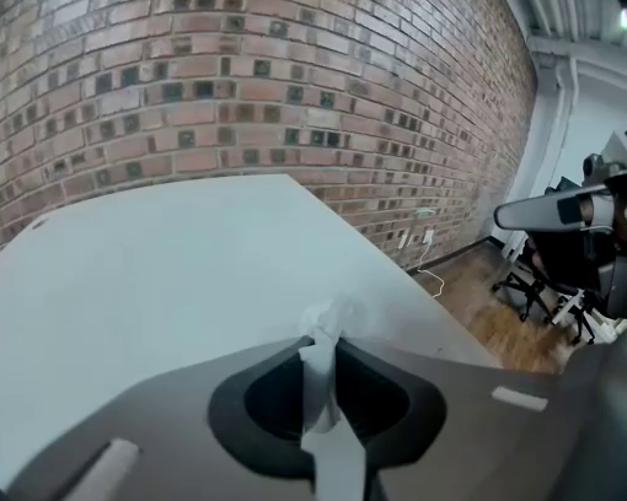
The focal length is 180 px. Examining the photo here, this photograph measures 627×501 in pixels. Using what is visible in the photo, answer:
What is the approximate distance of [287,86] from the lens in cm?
39.3

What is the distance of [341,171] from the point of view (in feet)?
1.995

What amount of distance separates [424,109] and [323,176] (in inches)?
21.48

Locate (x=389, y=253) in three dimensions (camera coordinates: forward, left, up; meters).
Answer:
(1.025, -0.439, -0.019)

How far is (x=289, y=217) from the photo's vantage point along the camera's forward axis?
27.7 cm

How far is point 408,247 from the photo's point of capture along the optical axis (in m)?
1.094

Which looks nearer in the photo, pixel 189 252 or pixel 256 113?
pixel 189 252

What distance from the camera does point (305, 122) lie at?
469 mm

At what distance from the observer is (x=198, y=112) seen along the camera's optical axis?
0.349 metres

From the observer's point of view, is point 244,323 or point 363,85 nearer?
point 244,323

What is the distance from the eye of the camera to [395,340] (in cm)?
12.6

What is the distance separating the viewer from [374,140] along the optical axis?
0.588 m

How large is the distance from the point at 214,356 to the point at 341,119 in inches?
25.27

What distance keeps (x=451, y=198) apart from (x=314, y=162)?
3.371ft

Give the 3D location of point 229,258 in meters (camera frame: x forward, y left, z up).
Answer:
(0.188, 0.090, -0.009)

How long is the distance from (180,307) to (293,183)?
0.376m

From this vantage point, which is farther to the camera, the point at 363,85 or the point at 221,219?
the point at 363,85
